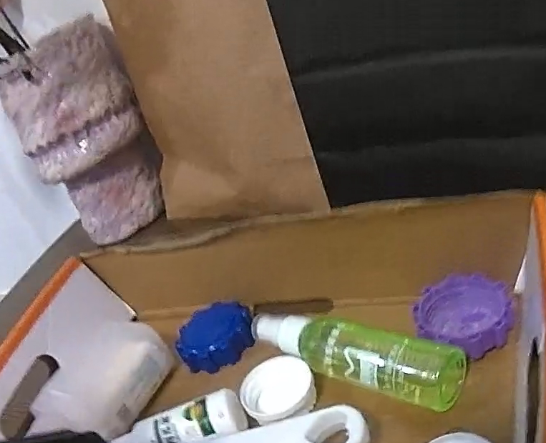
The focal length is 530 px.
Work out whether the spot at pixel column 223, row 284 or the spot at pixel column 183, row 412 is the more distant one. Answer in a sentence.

Comparing how far the spot at pixel column 223, row 284 and the spot at pixel column 183, row 412 are from the camera, the farther is the spot at pixel column 223, row 284.

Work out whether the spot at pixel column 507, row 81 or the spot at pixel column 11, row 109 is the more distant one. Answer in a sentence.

Comparing how far the spot at pixel column 507, row 81 and the spot at pixel column 11, row 109 are from the camera, the farther is the spot at pixel column 11, row 109.

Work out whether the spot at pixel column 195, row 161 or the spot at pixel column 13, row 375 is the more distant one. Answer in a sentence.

Comparing how far the spot at pixel column 195, row 161 and the spot at pixel column 13, row 375 are from the camera, the farther is the spot at pixel column 195, row 161.

